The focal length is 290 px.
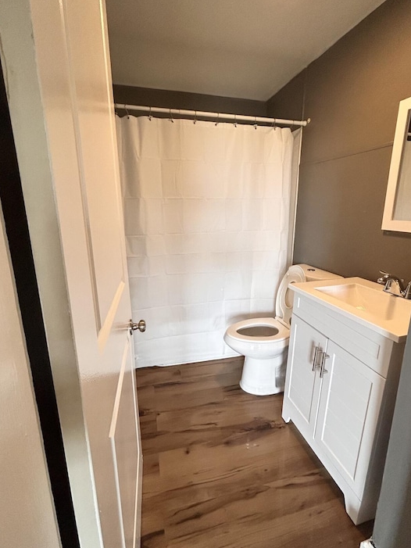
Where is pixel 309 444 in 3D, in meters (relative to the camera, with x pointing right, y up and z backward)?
(0.57, -0.94, -1.56)

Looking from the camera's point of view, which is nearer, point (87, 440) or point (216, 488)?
point (87, 440)

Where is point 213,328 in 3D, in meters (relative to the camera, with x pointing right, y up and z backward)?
(0.08, -0.47, -2.47)

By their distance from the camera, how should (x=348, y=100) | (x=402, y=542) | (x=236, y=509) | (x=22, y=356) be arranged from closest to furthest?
(x=22, y=356) → (x=402, y=542) → (x=236, y=509) → (x=348, y=100)

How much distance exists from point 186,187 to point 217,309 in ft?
3.33

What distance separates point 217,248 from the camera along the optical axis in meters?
2.32

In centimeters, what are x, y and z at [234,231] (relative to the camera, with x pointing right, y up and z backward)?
(23, 34, -232)

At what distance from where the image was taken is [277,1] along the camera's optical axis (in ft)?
4.99

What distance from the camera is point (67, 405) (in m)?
0.45

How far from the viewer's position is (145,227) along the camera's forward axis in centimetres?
214

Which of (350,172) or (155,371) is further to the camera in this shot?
(155,371)

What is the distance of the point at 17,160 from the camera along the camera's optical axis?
355mm

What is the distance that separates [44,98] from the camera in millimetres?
350

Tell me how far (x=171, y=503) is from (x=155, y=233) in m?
1.60

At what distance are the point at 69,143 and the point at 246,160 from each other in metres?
1.96

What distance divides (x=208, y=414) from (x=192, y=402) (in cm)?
16

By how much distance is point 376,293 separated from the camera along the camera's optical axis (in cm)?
148

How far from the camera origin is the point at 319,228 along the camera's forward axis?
2.13 meters

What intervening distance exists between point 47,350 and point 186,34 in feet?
7.08

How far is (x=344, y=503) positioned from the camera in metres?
1.30

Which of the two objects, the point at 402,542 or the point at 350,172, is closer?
the point at 402,542

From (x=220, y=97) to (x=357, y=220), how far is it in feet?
5.85

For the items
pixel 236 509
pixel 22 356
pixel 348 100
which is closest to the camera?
pixel 22 356
